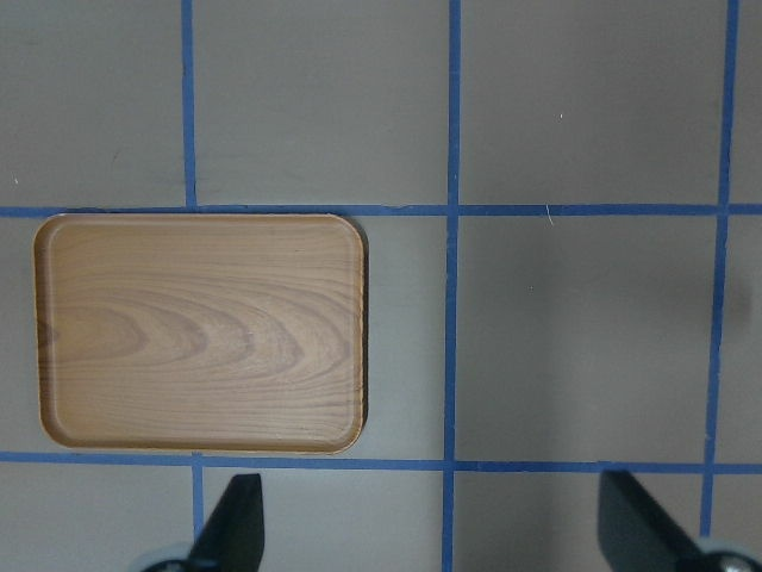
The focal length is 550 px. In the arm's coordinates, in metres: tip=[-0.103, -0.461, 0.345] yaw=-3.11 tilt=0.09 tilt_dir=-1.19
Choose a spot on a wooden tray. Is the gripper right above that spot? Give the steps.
Wooden tray: at (194, 330)
Going straight down, the gripper lands at: (413, 338)
Error right in the picture ≈ -0.207 m
Error up in the picture ≈ 0.012 m
Picture right, in the arm's axes = (cos(yaw), sin(yaw)) = (cos(-3.11), sin(-3.11)) = (-1.000, -0.032)
Picture up, in the arm's axes = (-sin(yaw), cos(yaw)) = (0.032, -1.000)
Move = error right × picture right + error up × picture up = -0.207 × (-1.000, -0.032) + 0.012 × (0.032, -1.000) = (0.207, -0.005) m
Target = tip + move = (-0.103, -0.461) + (0.207, -0.005) = (0.104, -0.466) m
Length of the move = √(0.207² + (-0.005)²) = 0.207 m
Lined up (within 0.02 m)? 0.207 ≥ 0.02, so no
